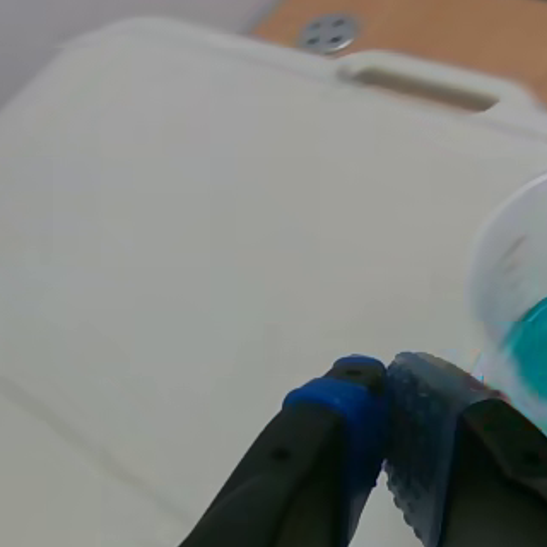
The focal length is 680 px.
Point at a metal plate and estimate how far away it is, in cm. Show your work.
Position in the image: (329, 33)
Endpoints: (299, 34), (356, 34)
Apparent size = 356 - 299 = 57 px
True size: about 6.8 cm
Depth = focal length * true size / apparent size = 680 * 6.8 / 57 = 81.1 cm
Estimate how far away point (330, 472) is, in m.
0.102
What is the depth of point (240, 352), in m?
0.336
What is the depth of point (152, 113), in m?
0.454
